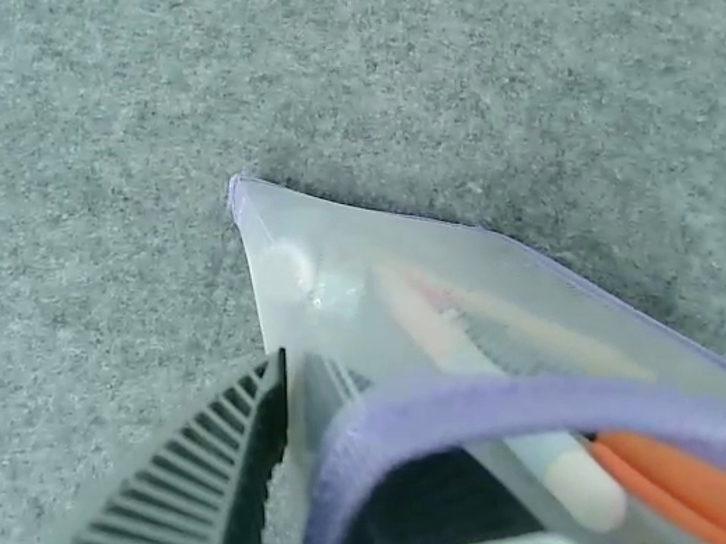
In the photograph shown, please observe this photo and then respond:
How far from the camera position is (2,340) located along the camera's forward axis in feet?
0.910

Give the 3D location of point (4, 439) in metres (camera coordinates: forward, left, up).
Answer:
(0.270, 0.155, -0.073)

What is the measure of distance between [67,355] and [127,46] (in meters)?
0.151

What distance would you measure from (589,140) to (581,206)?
34 mm

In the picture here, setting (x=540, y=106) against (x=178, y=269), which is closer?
(x=178, y=269)

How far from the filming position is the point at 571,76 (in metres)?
0.322

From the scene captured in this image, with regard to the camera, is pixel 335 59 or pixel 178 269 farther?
pixel 335 59

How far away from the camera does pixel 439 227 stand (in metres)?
0.296

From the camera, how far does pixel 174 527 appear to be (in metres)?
0.082

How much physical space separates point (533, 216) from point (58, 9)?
25.4 centimetres

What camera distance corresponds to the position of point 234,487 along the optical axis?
9.1cm

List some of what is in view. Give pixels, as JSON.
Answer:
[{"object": "white pen", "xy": [553, 467]}]

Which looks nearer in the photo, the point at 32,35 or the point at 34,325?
the point at 34,325

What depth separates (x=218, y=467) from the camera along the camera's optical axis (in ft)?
0.313

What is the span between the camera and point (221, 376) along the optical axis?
0.282m

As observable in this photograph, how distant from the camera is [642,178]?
0.316 metres

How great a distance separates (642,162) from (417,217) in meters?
0.117

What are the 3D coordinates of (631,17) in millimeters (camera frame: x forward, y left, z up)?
(331, -138, 131)
